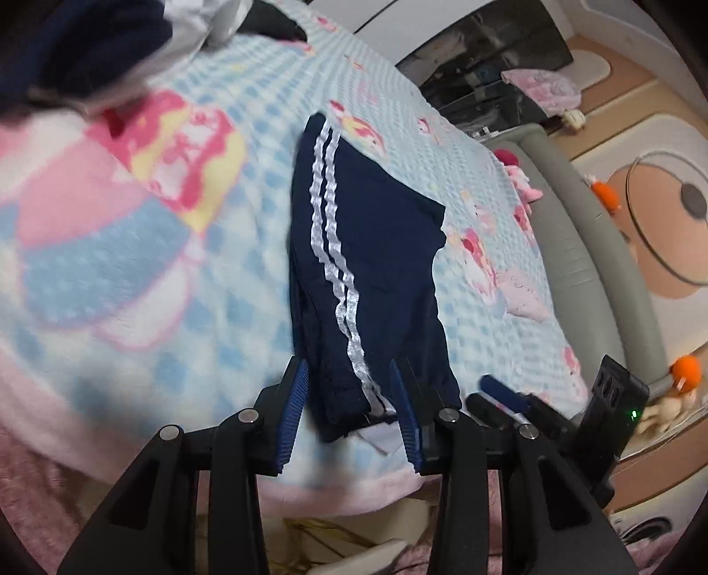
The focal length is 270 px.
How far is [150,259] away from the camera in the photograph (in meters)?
0.088

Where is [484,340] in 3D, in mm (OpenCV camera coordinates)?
(184, 63, 329)

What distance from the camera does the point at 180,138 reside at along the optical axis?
0.126m

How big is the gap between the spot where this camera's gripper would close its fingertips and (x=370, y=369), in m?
0.036

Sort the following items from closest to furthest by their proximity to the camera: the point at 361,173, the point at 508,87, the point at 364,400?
the point at 364,400
the point at 361,173
the point at 508,87

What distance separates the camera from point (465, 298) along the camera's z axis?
35.3cm

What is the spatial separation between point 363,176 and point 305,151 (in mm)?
73

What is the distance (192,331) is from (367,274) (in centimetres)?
13.8

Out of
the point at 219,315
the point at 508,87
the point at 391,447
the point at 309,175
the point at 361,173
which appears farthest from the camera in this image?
the point at 508,87

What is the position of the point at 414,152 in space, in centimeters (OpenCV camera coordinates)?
(14.6, -30.4, 52.0)

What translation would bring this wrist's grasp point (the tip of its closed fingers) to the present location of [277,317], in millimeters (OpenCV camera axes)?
(-37, -22, 13)

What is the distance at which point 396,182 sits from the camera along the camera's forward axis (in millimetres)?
312

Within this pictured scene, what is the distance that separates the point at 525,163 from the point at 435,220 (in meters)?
1.271

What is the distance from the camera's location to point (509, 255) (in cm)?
69.9

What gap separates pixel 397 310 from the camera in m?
0.221

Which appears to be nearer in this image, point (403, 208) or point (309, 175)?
point (309, 175)

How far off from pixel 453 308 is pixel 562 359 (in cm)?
53.2

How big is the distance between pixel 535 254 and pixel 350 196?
0.906 meters

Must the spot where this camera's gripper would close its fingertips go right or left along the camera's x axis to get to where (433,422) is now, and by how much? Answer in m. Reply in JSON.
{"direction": "right", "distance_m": 0.027}

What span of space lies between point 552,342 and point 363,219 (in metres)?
0.635

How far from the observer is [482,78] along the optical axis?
1459 millimetres

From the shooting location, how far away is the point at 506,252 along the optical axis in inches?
27.31

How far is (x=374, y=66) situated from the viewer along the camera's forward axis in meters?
0.779

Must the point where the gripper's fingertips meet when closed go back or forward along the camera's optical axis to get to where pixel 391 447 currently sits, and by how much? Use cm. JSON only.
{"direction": "forward", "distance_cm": 3.4}

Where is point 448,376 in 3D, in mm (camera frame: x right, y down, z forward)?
(95, 77, 235)

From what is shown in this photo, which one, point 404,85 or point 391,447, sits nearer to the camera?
point 391,447

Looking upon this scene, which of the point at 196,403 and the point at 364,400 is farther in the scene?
the point at 364,400
